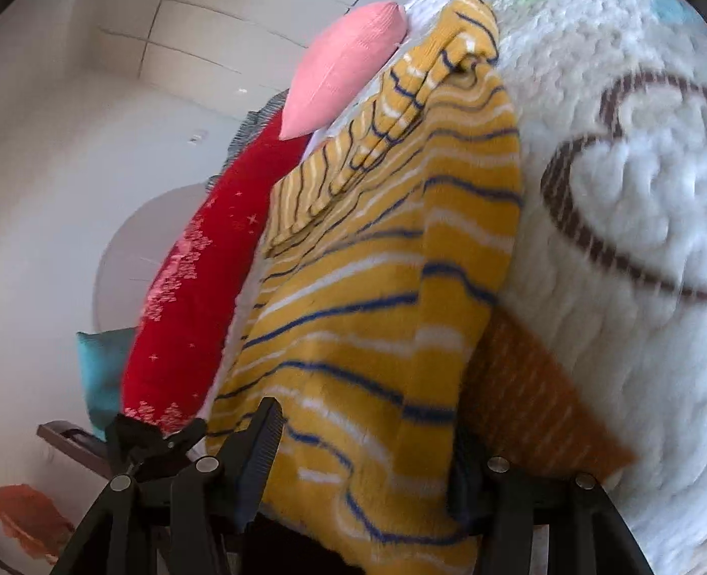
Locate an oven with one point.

not in view

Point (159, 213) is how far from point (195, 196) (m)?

0.28 metres

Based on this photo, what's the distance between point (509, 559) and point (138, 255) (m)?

1.80 metres

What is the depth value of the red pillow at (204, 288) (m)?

0.66 metres

